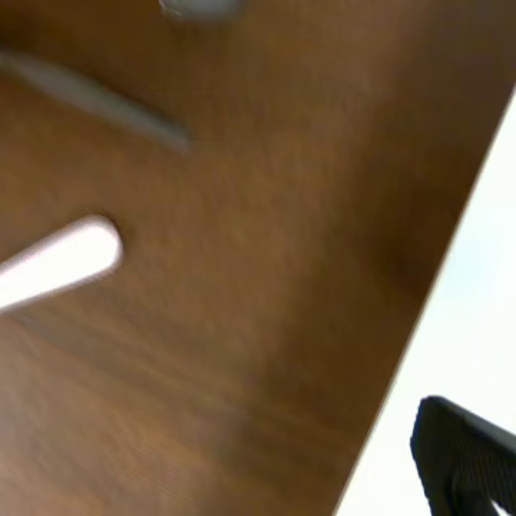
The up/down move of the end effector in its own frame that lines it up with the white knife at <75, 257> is 21 mm down.
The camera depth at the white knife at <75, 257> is 214 mm.
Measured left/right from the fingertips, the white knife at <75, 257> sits 55 mm to the left.
